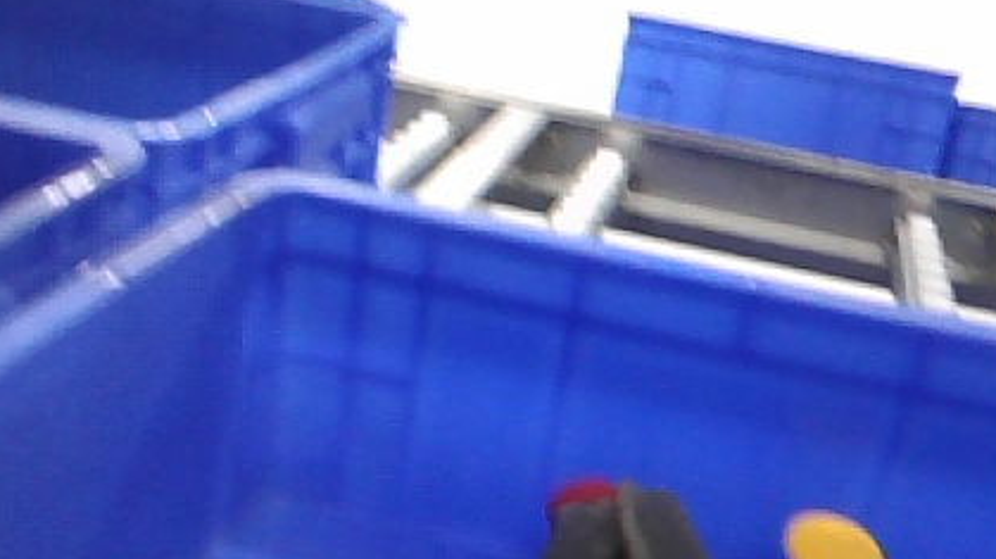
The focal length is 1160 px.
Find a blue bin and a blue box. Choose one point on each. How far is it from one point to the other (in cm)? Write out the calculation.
Blue bin: at (685, 77), depth ≈ 110.7 cm
Blue box: at (231, 72), depth ≈ 76.4 cm
Offset across the image ≈ 32.3 cm
Depth offset = 110.7 - 76.4 = 34.3 cm
Total distance = √(offset across the image² + depth offset²) = √(32.3² + 34.3²) = 47.1 cm
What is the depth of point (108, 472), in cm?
38.0
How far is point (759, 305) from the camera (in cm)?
43.7
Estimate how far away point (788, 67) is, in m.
1.085
